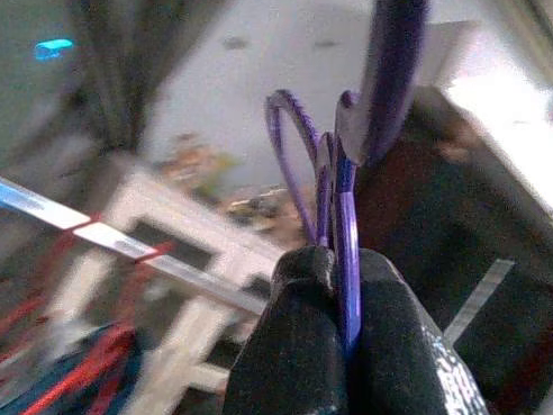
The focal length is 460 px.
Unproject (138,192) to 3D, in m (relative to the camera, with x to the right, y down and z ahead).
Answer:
(-0.288, -0.031, 0.980)

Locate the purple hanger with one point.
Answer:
[333, 173]

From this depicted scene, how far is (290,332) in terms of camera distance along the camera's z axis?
65 mm

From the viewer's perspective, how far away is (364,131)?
61 mm

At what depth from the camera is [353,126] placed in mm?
64

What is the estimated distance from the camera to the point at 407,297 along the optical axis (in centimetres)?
7.1

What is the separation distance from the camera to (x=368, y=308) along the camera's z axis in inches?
2.75

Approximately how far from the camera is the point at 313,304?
7.0 cm

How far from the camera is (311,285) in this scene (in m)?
0.07

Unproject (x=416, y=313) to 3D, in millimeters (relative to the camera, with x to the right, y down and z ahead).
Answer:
(21, 16, 68)

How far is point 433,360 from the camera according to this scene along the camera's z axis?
0.06 m
